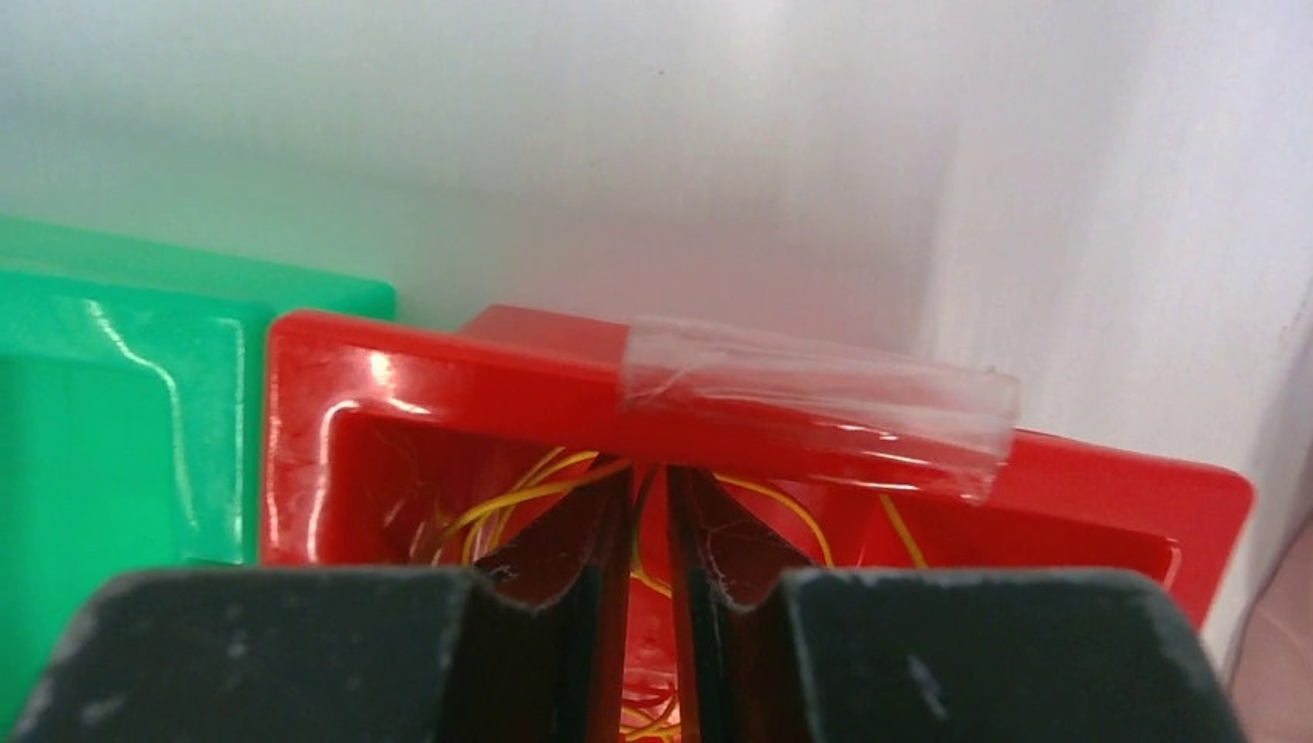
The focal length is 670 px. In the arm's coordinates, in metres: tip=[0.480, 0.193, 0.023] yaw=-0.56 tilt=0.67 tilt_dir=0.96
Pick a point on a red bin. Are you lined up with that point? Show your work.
Red bin: pixel (465, 364)
Where the gripper would land, going straight down: (644, 435)
Error right in the image ~ -0.022 m
Error up in the image ~ 0.033 m
Image right, in the arm's axes = (cos(yaw), sin(yaw)) = (cos(-0.56), sin(-0.56)) = (0.847, -0.531)
Image up, in the arm's axes = (-sin(yaw), cos(yaw)) = (0.531, 0.847)
Move = error right * image right + error up * image up = -0.022 * (0.847, -0.531) + 0.033 * (0.531, 0.847) = (-0.001, 0.040) m
Target = tip + move = (0.480, 0.193) + (-0.001, 0.040) = (0.479, 0.233) m
Length of the move = sqrt((-0.001)**2 + 0.040**2) = 0.040 m
Lined up (within 0.02 m)? 0.040 >= 0.02, so no
